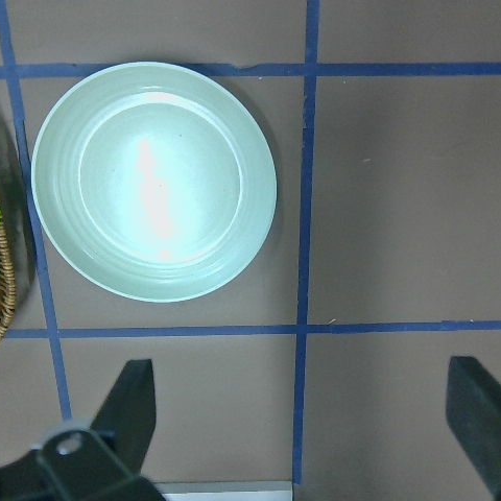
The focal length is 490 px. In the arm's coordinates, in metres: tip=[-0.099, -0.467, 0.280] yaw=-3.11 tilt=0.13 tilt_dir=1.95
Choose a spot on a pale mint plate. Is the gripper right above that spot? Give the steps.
Pale mint plate: pixel (153, 171)
Where the gripper would land: (270, 192)
Gap right in the image ≈ -0.097 m
Gap up in the image ≈ 0.018 m
Image right, in the arm's axes = (cos(yaw), sin(yaw)) = (cos(-3.11), sin(-3.11)) = (-1.000, -0.032)
Image up, in the arm's axes = (-sin(yaw), cos(yaw)) = (0.032, -1.000)
Move = gap right × image right + gap up × image up = -0.097 × (-1.000, -0.032) + 0.018 × (0.032, -1.000) = (0.098, -0.015) m
Target = tip + move = (-0.099, -0.467) + (0.098, -0.015) = (-0.001, -0.482) m
Length of the move = √(0.098² + (-0.015)²) = 0.099 m
Lined up (within 0.02 m)? 0.099 ≥ 0.02, so no
